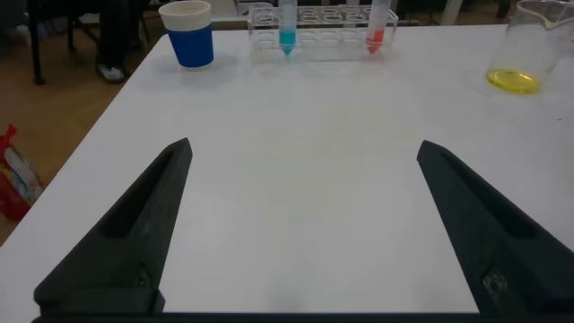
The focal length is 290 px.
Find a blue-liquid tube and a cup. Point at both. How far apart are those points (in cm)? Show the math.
Blue-liquid tube: pixel (290, 13), depth ~ 44.7 cm
Cup: pixel (192, 39), depth ~ 43.9 cm
Offset across the image ~ 15.5 cm
Depth offset = 44.7 - 43.9 = 0.8 cm
Straight-line distance = sqrt(offset across the image**2 + depth offset**2) = sqrt(15.5**2 + 0.8**2) = 15.5 cm
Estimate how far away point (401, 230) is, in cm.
25.8
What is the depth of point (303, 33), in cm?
52.4
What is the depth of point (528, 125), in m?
0.367
